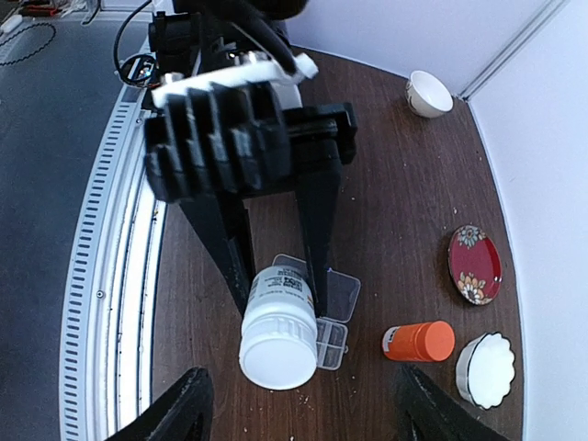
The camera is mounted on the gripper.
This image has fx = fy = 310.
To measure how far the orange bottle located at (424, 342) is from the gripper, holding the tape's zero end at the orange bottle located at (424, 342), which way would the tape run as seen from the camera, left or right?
left

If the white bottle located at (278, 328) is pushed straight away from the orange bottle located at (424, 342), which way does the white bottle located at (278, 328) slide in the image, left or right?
left

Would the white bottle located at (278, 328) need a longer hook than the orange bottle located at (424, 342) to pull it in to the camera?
no

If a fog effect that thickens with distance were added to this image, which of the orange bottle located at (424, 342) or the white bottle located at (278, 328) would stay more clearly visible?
the white bottle

